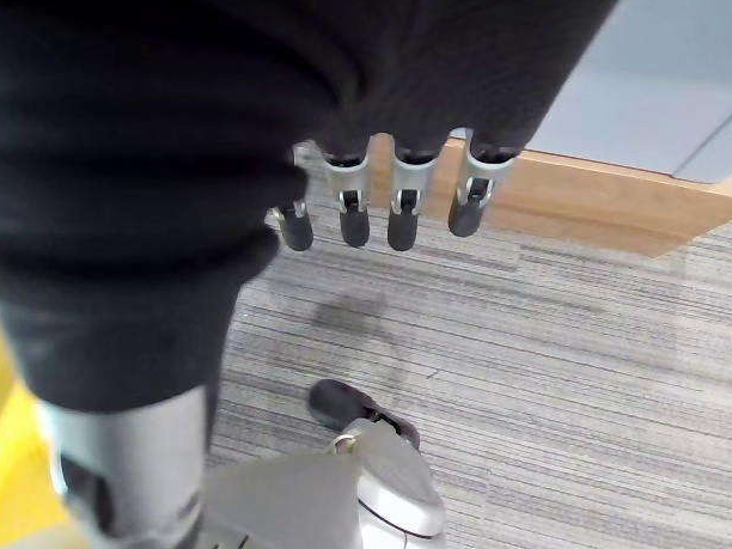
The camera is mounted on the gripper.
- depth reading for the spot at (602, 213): 53.9 centimeters.
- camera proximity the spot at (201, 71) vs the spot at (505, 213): The spot at (201, 71).
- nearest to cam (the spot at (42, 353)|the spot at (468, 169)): The spot at (42, 353).
